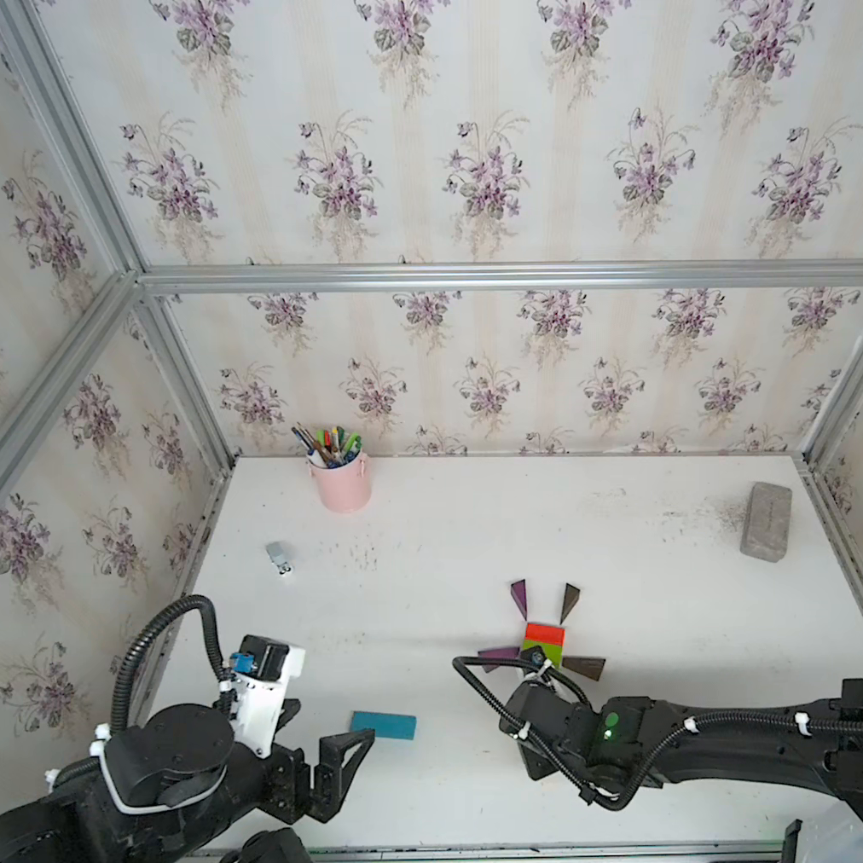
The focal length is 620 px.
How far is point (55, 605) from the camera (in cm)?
81.0
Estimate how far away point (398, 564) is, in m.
1.071
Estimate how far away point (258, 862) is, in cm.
64.7
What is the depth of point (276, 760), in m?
0.500
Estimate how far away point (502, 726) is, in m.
0.662
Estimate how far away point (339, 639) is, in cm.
97.1
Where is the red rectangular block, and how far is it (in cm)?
(535, 633), 96.1 cm
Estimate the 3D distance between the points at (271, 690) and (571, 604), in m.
0.577
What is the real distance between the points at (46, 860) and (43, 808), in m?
0.035
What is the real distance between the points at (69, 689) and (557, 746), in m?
0.662
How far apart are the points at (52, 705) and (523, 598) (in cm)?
65.1
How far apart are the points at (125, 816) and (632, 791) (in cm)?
39.6
